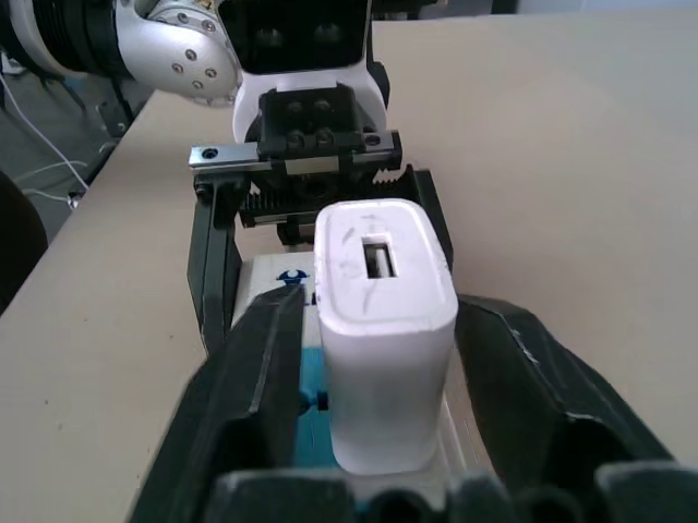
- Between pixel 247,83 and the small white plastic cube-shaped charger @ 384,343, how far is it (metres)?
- Roughly 0.132 m.
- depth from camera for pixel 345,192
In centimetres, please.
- Roughly 17.1 cm.
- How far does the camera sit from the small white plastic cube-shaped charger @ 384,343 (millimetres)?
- Roughly 80 mm.
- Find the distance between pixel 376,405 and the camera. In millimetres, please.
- Roughly 86 mm.
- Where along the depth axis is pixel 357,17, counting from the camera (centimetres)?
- Roughly 15.1 cm.
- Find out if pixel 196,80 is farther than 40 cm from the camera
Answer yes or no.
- No.
